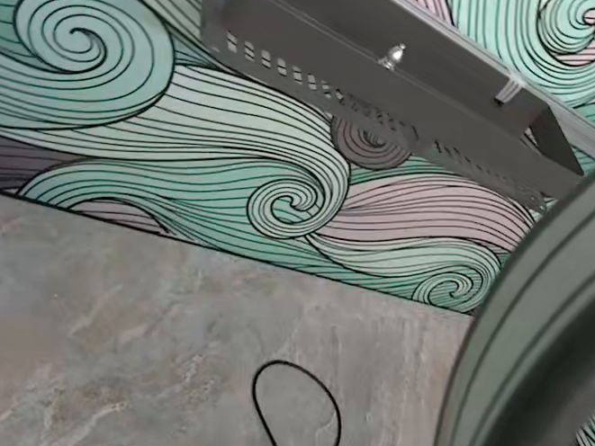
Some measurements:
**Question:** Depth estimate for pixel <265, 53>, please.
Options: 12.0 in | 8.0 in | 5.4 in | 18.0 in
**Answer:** 18.0 in

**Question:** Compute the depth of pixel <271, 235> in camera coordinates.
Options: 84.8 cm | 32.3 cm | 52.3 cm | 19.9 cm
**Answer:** 84.8 cm

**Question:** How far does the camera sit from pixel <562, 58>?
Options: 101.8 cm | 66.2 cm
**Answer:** 66.2 cm

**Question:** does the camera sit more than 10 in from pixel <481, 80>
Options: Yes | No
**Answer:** Yes

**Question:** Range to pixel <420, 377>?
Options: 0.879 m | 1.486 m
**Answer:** 0.879 m

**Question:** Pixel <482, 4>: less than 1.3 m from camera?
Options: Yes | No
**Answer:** Yes

